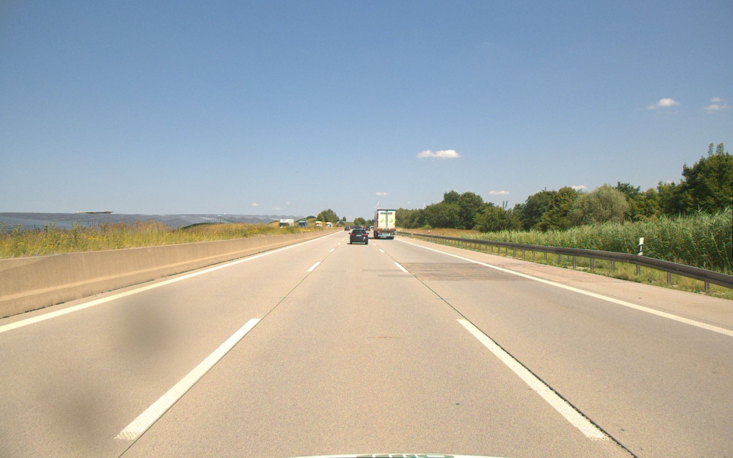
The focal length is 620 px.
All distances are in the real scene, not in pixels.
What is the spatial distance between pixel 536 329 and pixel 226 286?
912 centimetres

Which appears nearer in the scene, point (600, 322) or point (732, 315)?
point (600, 322)

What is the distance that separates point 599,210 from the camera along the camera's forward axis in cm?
7623

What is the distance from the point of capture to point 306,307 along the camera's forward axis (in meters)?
11.9

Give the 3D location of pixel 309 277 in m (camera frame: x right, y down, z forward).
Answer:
(-1.94, 1.53, 18.89)

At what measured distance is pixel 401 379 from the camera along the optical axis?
630cm

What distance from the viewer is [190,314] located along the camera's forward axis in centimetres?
1086

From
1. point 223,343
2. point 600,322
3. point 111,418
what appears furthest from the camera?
point 600,322

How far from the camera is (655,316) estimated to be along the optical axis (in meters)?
11.0

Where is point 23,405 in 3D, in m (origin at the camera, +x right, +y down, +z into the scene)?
(-2.96, 1.46, 5.24)

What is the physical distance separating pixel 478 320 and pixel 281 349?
390cm

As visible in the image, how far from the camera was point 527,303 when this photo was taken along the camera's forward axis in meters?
13.0

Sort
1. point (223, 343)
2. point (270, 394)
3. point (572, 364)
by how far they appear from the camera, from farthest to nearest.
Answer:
point (223, 343), point (572, 364), point (270, 394)

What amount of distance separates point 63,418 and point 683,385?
5.68 m

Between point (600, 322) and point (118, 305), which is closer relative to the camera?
point (600, 322)

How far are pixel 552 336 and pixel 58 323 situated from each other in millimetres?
7583

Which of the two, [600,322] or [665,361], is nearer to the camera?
[665,361]

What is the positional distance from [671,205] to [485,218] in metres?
23.9

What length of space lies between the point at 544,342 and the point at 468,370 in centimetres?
213

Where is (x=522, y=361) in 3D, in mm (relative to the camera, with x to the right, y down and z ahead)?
(1777, 1533, 7299)

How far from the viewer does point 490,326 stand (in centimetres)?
985

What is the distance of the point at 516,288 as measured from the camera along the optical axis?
16359 mm

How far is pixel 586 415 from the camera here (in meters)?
5.09
